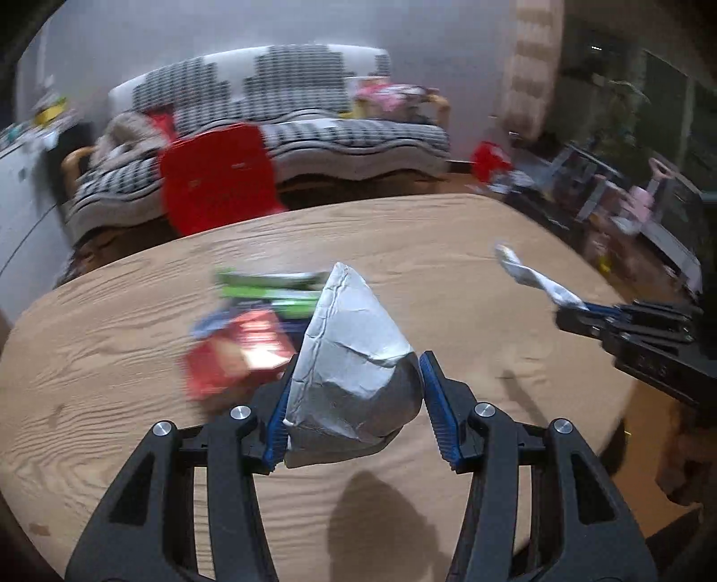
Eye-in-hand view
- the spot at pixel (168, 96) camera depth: 86 cm
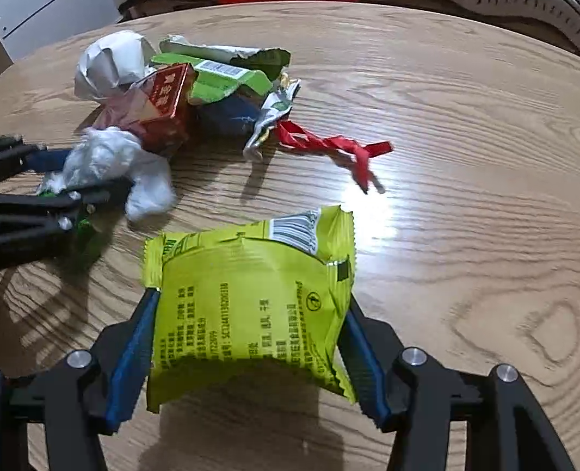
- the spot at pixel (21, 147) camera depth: 17 cm
